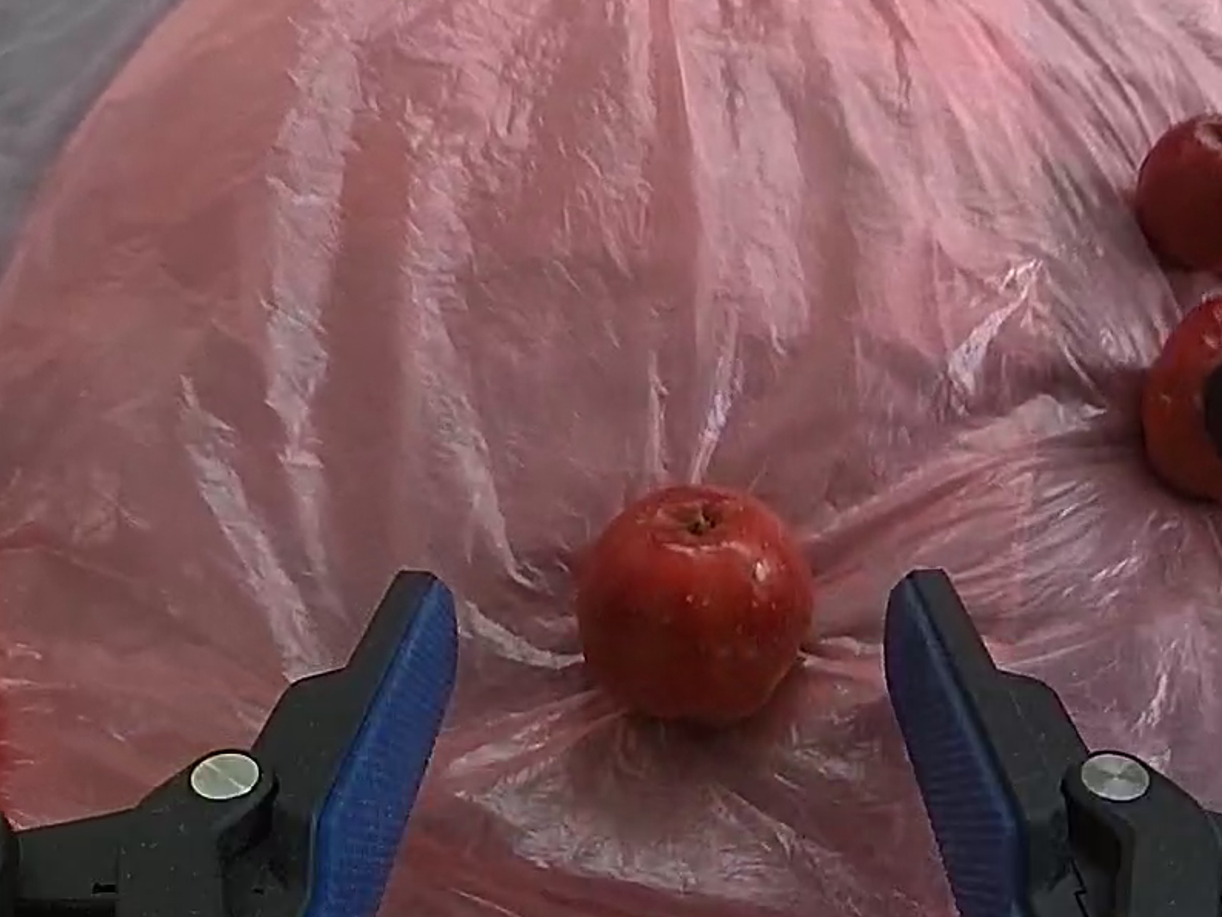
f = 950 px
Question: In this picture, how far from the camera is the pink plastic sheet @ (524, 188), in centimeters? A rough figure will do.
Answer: 17 centimeters

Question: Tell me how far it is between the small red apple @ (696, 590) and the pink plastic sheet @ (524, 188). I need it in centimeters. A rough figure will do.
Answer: 9 centimeters

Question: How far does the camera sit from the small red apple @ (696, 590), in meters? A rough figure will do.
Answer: 0.11 meters

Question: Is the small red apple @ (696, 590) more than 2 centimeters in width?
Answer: yes

